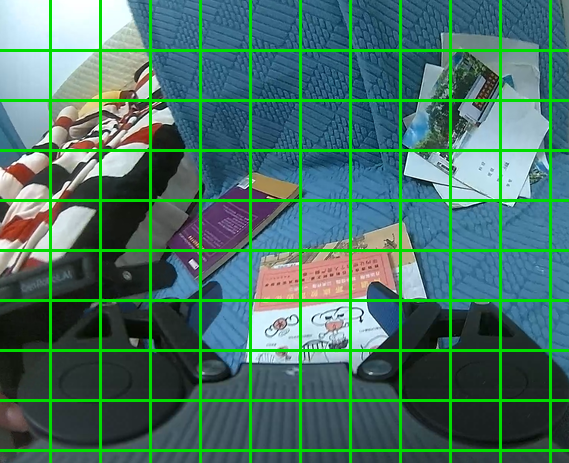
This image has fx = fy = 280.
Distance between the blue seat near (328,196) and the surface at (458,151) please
20cm.
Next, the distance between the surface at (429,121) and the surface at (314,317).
28cm.
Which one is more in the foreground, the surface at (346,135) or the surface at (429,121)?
The surface at (429,121).
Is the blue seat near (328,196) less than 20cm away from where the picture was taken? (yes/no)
No.
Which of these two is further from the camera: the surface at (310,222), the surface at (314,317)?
The surface at (310,222).
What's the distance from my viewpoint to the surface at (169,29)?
35cm.
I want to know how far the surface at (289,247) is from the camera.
36cm.
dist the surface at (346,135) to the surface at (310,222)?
14cm.
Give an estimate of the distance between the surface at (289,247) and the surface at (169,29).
40cm.
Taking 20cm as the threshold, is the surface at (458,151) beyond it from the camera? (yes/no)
Yes.
